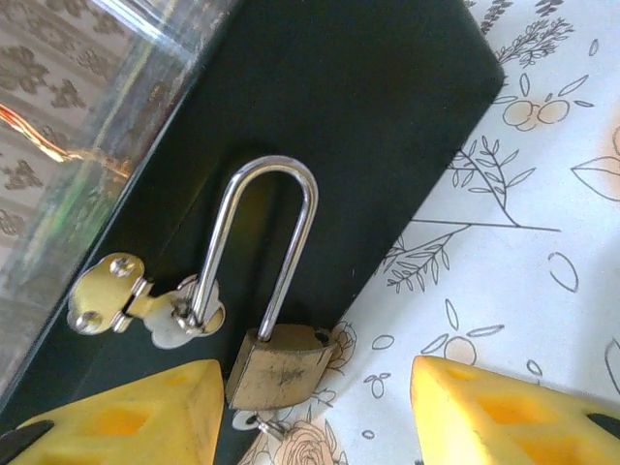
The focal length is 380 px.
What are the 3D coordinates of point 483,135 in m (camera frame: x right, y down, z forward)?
(0.057, -0.032, 0.125)

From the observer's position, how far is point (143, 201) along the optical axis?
0.281 feet

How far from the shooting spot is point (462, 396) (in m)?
0.070

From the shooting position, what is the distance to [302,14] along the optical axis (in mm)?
85

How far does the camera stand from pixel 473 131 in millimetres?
129

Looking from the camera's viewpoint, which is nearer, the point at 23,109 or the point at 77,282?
the point at 77,282

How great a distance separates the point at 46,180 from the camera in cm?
58.1

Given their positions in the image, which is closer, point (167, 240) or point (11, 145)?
point (167, 240)

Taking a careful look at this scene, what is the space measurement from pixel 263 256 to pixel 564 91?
102 mm

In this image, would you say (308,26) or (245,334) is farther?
(245,334)

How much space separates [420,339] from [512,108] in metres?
0.080

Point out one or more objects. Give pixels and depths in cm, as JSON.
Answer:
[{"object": "padlock", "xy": [282, 366], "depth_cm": 11.6}, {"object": "table", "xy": [542, 145], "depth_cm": 11.0}, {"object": "key", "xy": [253, 423], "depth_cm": 13.6}, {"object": "clasp", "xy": [145, 309], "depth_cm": 9.4}, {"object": "box", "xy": [349, 116], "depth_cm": 10.3}]

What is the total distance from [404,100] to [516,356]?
0.075m

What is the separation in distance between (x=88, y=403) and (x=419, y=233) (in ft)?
0.336

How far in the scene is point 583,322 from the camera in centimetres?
8.6

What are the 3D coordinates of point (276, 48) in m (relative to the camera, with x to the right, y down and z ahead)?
(-0.008, -0.042, 0.086)

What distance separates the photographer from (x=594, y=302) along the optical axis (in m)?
0.086

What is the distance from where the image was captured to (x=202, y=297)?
98 mm
